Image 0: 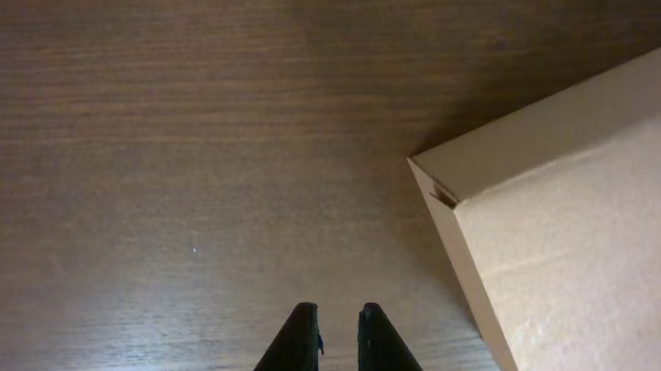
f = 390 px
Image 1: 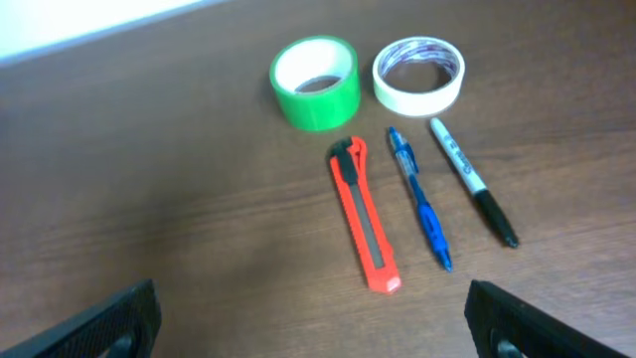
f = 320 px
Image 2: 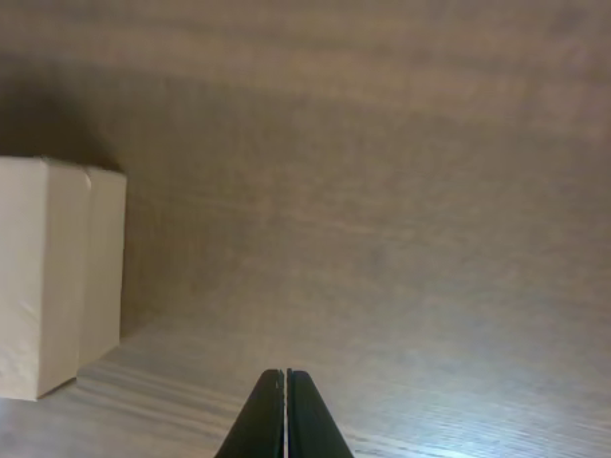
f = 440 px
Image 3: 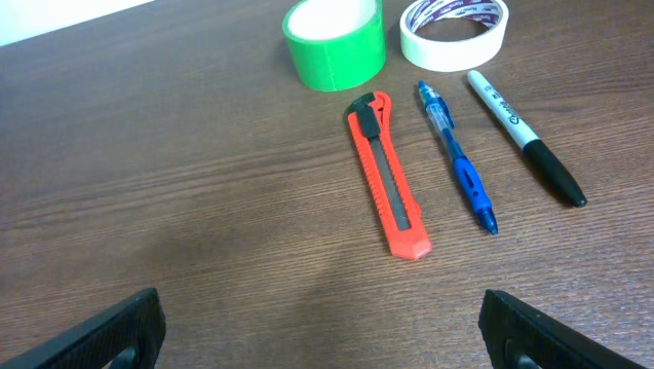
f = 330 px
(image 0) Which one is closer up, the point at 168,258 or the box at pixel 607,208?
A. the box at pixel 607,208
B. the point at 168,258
A
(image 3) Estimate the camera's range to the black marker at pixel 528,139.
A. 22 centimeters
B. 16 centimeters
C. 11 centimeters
A
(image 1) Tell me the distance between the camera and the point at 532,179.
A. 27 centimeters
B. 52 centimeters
A
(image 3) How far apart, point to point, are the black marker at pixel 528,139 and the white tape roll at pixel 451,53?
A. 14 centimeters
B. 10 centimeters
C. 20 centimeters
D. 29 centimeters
B
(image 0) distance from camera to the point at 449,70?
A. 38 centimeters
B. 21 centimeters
B
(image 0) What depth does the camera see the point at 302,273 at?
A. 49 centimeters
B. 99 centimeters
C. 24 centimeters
C
